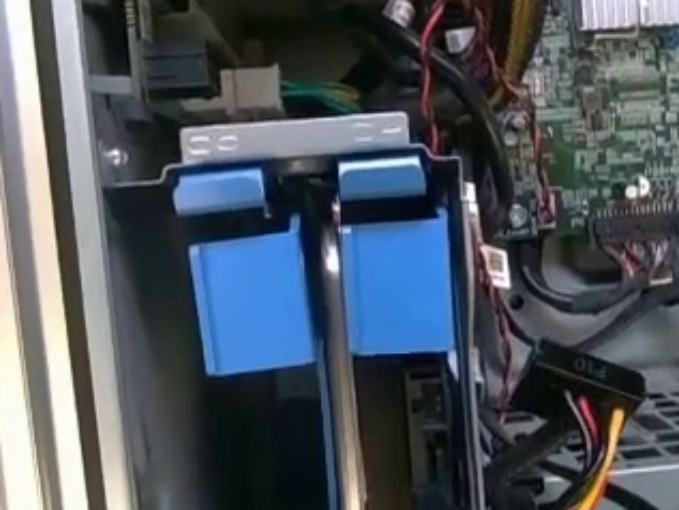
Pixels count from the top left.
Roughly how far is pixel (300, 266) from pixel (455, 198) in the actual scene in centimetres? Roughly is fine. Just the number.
3
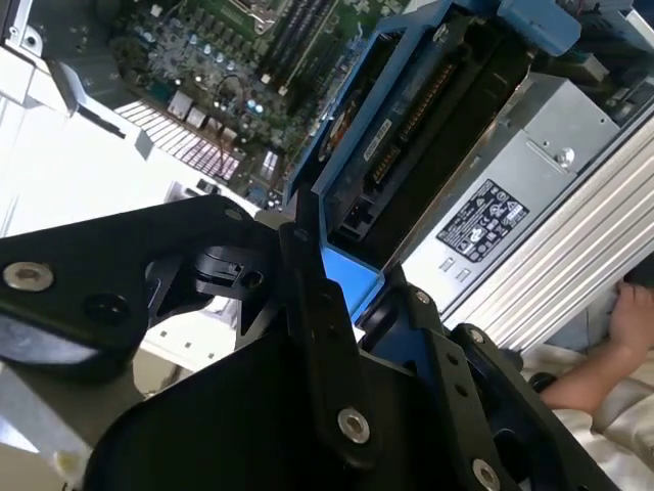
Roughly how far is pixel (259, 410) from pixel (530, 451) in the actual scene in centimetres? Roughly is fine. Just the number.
6
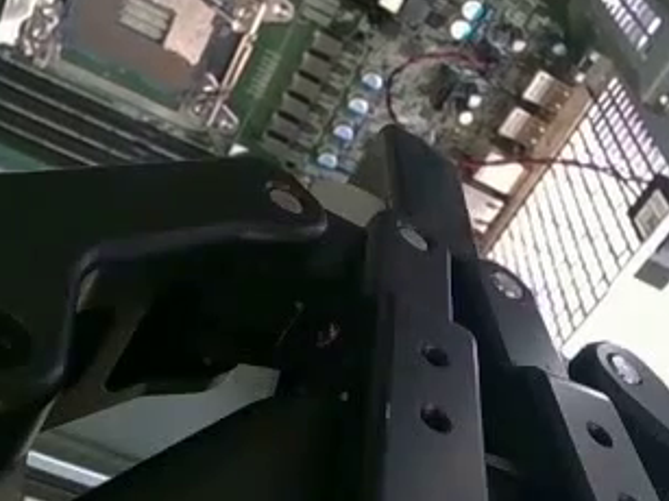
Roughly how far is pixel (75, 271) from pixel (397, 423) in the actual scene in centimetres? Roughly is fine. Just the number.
3
